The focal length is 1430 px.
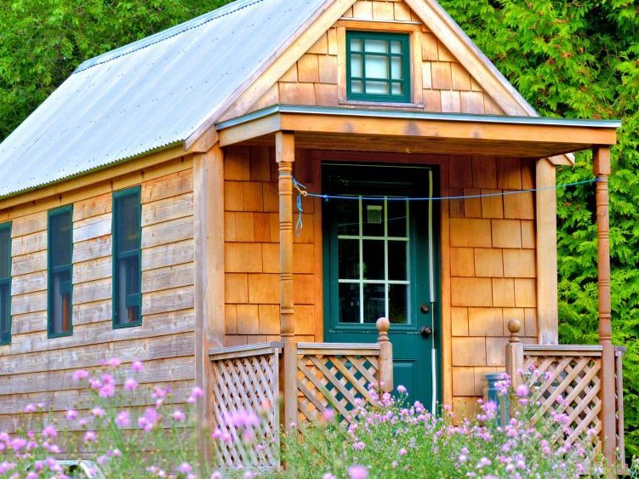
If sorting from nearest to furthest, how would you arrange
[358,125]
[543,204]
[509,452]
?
[509,452] < [358,125] < [543,204]

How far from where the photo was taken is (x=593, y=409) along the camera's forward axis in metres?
12.8

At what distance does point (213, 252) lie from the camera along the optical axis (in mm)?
12539

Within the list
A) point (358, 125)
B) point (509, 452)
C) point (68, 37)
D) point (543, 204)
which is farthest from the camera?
point (68, 37)

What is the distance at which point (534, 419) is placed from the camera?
12.1 meters

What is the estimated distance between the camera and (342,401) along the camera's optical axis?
463 inches

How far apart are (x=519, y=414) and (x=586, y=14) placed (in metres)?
12.2

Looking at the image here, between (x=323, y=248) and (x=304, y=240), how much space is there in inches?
8.8

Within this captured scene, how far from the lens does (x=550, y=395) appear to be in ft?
42.5

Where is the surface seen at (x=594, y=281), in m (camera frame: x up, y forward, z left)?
(-0.52, 17.95, -3.44)

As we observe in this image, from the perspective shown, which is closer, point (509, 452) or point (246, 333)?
point (509, 452)

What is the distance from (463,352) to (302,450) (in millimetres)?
5244

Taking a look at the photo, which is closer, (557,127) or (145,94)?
(557,127)

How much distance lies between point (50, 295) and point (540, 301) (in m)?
5.15

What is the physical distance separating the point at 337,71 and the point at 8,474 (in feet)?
21.2

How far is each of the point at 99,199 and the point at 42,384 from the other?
2.26 meters

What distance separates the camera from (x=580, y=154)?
18.0 m

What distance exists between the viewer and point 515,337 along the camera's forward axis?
12.6m

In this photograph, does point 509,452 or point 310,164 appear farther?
point 310,164

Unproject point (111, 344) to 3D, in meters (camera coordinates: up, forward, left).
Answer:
(-1.03, 13.98, 2.03)

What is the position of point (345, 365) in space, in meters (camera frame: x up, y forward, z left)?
(-1.15, 13.14, -0.24)

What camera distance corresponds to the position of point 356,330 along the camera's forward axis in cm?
1343

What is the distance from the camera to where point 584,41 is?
1898 cm
